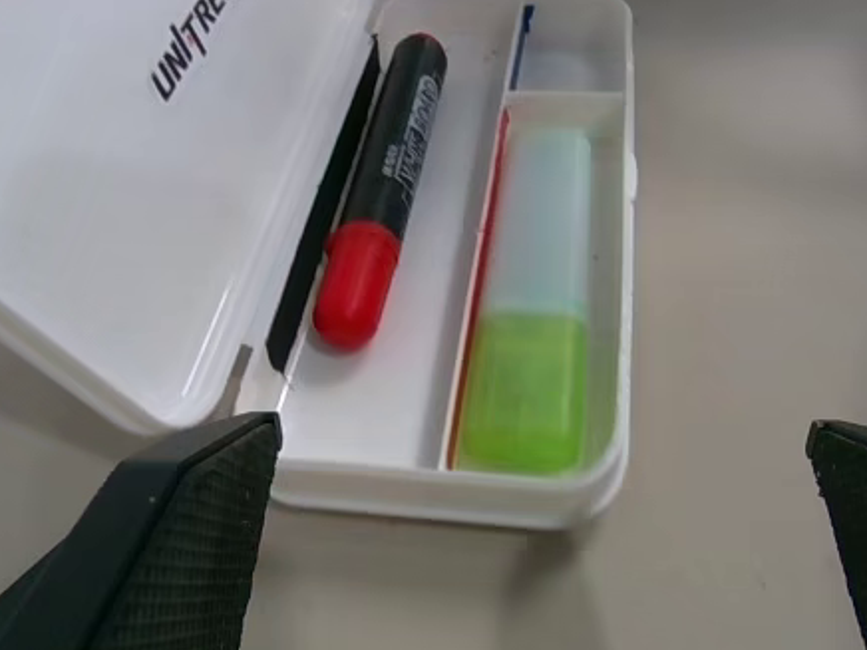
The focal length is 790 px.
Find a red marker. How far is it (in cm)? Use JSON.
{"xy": [364, 247], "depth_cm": 19.4}
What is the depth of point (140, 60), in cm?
16.3
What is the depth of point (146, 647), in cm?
6.4
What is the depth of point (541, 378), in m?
0.172
